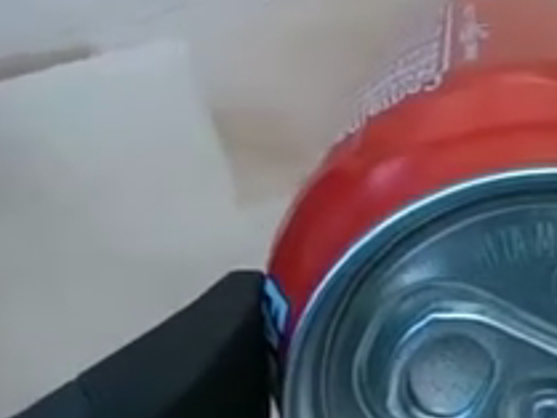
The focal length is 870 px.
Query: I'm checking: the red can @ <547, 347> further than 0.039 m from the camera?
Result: yep
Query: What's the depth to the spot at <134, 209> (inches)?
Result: I'd estimate 8.7 in.
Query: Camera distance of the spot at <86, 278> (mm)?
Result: 230 mm from the camera.
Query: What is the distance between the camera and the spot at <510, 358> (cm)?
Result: The camera is 8.7 cm from the spot at <510, 358>.
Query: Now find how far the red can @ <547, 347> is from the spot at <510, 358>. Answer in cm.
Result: Estimated: 0.4 cm.
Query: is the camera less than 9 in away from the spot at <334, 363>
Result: yep
